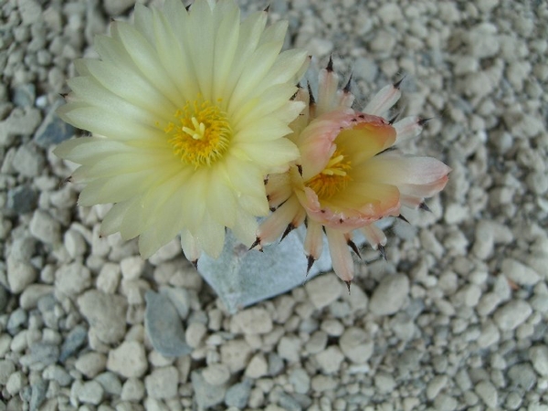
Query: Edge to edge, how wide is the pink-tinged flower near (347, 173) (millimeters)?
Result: 39 mm
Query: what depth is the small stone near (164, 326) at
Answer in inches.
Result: 9.9 in
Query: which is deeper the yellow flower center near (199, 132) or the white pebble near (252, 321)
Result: the white pebble
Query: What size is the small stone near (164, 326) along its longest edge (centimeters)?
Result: 1.8 cm
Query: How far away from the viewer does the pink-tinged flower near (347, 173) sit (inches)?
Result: 7.7 in
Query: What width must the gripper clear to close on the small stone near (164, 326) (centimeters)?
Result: 0.9 cm
